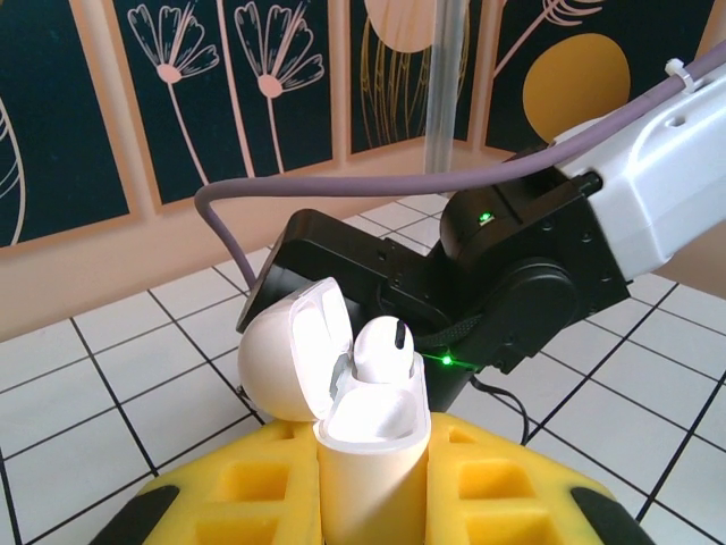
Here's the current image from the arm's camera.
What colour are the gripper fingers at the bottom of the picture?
The gripper fingers are yellow.
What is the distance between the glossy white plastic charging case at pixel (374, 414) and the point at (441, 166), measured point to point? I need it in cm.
roughly 93.9 centimeters
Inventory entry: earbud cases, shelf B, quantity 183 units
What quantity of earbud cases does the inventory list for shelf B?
183 units
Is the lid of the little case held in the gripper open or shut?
The lid of the case is open.
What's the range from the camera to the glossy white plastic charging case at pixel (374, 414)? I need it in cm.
roughly 8.6 centimeters
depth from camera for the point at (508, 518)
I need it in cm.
roughly 5.7 centimeters
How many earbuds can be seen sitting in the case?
Just one.
